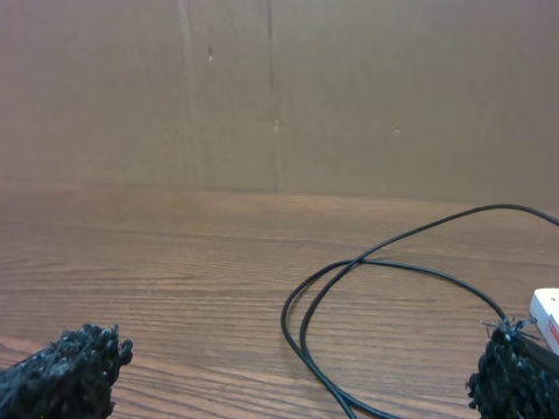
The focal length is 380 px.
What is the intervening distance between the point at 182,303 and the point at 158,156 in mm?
362

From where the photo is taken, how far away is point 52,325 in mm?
385

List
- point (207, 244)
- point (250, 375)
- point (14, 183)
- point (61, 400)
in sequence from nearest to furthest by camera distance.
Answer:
1. point (61, 400)
2. point (250, 375)
3. point (207, 244)
4. point (14, 183)

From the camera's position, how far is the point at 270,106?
1.975 feet

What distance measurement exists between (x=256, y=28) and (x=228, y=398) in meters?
0.492

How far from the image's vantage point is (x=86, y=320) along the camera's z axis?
1.268 feet

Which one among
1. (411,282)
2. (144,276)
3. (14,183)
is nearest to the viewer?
(411,282)

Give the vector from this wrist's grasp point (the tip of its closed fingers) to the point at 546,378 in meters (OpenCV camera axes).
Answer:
(0.045, -0.002, -0.026)

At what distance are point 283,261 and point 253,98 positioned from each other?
283 mm

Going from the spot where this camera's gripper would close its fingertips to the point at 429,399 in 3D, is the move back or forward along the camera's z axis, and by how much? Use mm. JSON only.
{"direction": "forward", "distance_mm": 183}

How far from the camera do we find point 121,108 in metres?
0.667

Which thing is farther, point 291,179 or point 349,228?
point 291,179

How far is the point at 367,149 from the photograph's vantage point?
1.939 ft

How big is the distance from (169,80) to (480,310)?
55.5 cm

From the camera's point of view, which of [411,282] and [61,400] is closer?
[61,400]

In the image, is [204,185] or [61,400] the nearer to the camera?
[61,400]

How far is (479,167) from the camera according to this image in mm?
558

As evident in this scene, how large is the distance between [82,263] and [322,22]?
0.456m

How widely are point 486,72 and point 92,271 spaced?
0.578 meters

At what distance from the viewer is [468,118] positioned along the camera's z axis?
1.753 feet

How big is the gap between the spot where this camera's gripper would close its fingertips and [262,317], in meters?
0.290

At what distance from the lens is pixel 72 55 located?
648 millimetres

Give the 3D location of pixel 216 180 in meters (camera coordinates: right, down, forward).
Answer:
(-0.111, -0.051, 0.679)

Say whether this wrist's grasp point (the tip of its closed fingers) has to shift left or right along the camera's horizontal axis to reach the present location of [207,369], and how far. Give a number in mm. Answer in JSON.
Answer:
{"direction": "left", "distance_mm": 65}

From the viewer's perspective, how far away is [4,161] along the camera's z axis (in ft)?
2.544

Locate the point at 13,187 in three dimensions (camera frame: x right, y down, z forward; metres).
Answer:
(-0.505, -0.041, 0.748)

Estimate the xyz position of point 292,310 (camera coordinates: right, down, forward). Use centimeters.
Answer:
(1.4, 10.1, 38.1)
